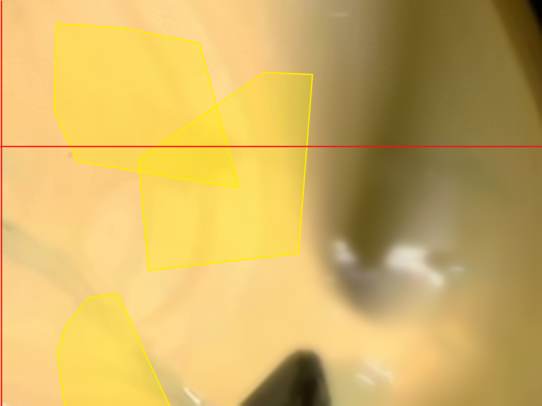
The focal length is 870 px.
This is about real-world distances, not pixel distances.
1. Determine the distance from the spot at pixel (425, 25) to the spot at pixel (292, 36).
That's roughly 1.4 centimetres.
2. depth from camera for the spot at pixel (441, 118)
Close to 8.3 centimetres.
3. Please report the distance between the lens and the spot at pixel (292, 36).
The camera is 8.4 centimetres from the spot at pixel (292, 36).
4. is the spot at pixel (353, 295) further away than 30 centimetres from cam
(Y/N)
N.
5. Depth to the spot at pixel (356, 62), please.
Looks like 8.3 centimetres.
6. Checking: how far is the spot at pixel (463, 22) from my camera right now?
About 7.4 centimetres from the camera.
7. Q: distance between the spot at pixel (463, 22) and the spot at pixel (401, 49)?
Estimated: 0.7 centimetres.
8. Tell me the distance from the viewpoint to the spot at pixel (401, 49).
Estimated at 7.9 centimetres.
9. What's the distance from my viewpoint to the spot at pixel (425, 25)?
7.6 centimetres, roughly.
